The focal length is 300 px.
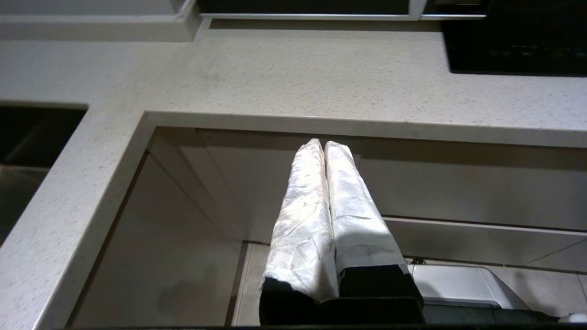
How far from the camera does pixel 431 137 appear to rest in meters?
0.438

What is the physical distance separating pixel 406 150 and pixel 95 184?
47.5 cm

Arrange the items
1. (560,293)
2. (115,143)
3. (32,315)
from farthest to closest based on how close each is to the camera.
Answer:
(560,293) > (115,143) > (32,315)

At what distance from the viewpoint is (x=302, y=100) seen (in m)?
0.458

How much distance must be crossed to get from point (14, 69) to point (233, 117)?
465 mm

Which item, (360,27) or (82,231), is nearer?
(82,231)

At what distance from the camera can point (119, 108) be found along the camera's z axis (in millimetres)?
483

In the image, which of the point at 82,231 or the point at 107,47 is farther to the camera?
the point at 107,47

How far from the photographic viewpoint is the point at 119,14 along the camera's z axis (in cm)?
56.3

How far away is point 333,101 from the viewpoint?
0.452 metres

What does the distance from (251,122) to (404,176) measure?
312 mm

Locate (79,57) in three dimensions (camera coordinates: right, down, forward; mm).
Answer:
(-413, -213, 567)

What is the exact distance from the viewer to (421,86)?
454 millimetres

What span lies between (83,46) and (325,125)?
51.6cm

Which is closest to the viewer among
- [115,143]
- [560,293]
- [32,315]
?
[32,315]

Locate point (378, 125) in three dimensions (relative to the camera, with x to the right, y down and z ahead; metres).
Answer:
(0.121, -0.062, 0.432)

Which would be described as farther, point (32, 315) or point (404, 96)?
point (404, 96)

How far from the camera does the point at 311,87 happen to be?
47.1 cm

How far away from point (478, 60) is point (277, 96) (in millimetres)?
320

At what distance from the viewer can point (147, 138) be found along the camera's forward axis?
19.11 inches

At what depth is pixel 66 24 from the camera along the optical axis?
575 mm

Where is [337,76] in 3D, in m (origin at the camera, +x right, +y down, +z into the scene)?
(0.068, -0.147, 0.477)

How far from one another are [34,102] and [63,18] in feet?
0.630
